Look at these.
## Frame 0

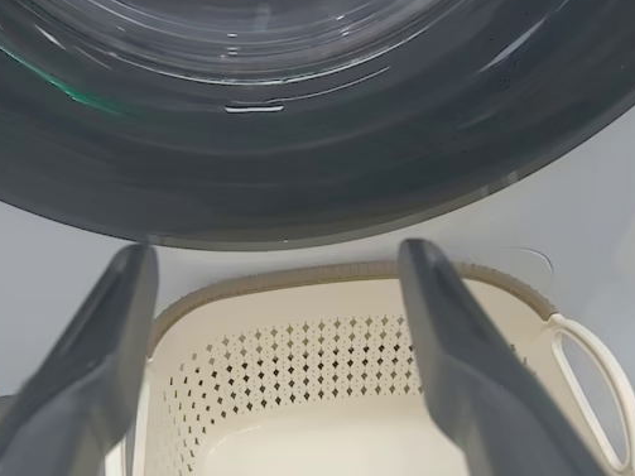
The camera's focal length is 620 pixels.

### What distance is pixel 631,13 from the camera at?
Its depth is about 279 millimetres.

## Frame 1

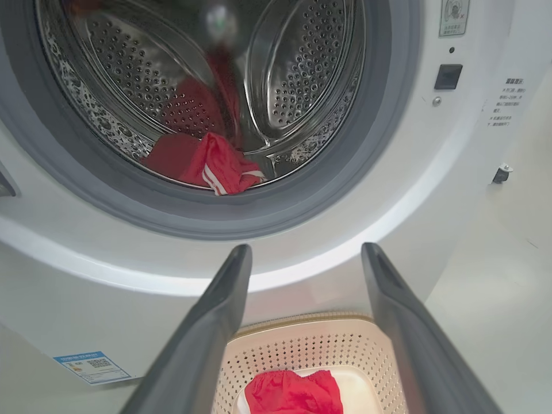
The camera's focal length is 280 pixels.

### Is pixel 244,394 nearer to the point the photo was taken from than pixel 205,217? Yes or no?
no

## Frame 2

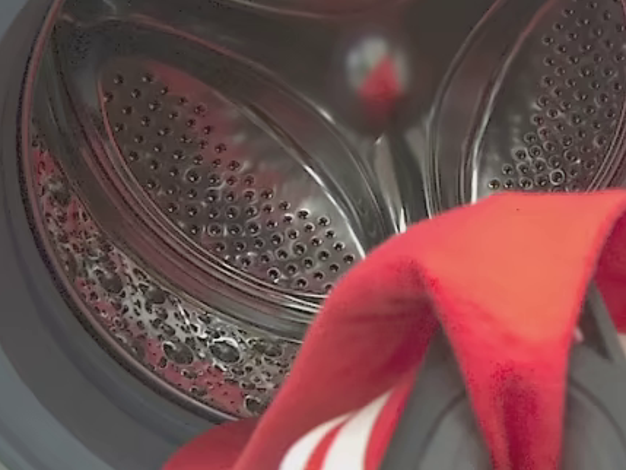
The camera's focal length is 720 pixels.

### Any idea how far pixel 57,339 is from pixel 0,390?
About 32 millimetres, straight-line.

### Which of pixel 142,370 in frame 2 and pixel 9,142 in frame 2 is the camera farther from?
Pixel 142,370 in frame 2, by depth.

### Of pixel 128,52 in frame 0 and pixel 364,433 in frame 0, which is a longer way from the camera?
Pixel 364,433 in frame 0 sits farther back.

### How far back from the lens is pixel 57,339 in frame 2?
I'd say 305 millimetres.

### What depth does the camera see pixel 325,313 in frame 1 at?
Depth: 399 millimetres.

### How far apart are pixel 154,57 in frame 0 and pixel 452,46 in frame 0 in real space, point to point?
It's about 147 millimetres.

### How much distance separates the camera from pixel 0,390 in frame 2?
Close to 277 millimetres.

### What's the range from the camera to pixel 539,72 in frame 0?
295 millimetres.

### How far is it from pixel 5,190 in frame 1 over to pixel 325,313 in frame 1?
About 370 millimetres apart.

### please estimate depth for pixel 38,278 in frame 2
Roughly 307 millimetres from the viewpoint.

